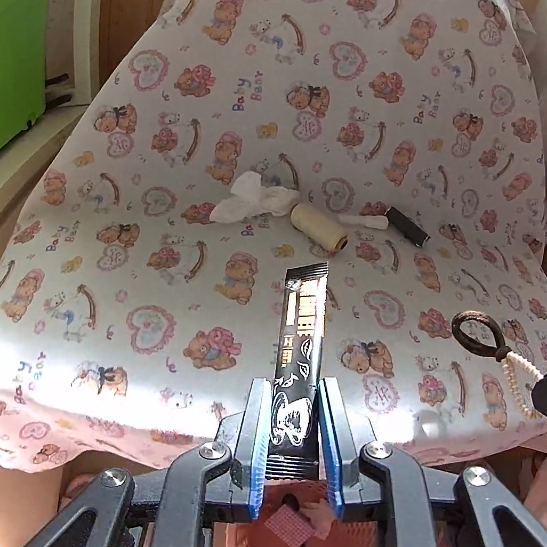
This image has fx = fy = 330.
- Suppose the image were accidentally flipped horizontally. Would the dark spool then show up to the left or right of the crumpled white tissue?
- left
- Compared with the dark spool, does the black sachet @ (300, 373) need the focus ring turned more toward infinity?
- no
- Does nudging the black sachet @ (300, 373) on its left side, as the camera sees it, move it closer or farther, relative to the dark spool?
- closer
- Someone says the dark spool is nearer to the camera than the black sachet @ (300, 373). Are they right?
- no
